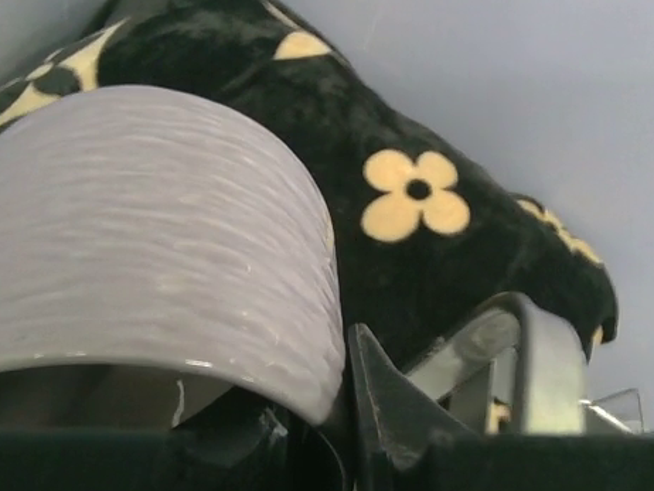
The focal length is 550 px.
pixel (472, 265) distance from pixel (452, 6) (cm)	30.2
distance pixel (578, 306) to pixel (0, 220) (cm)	54.6
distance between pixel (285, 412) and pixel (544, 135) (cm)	62.5
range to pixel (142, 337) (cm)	7.9
